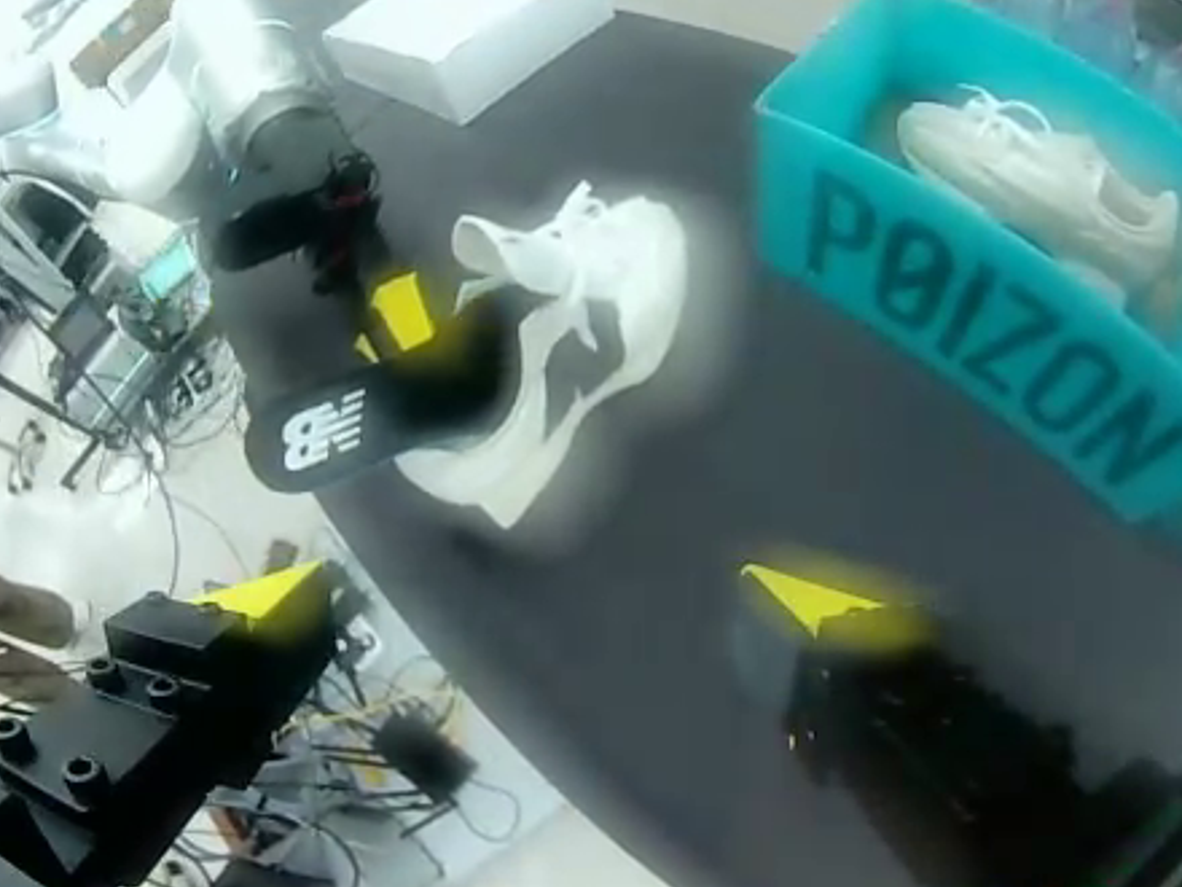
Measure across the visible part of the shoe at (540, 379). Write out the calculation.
Physical span ≈ 25.4 cm
Endpoints: (505, 527), (588, 185)
Apparent span = sqrt((588 - 505)^2 + (527 - 185)^2) = 352 px
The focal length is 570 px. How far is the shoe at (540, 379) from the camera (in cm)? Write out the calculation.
Distance from the camera = focal length * physical span / apparent span = 570 * 25.4 / 352 = 41.1 cm
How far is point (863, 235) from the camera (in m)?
0.321
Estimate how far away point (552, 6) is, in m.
0.621
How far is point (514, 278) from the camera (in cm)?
33.3
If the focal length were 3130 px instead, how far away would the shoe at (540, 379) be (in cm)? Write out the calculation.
Distance from the camera = focal length * physical span / apparent span = 3130 * 25.4 / 352 = 225.9 cm
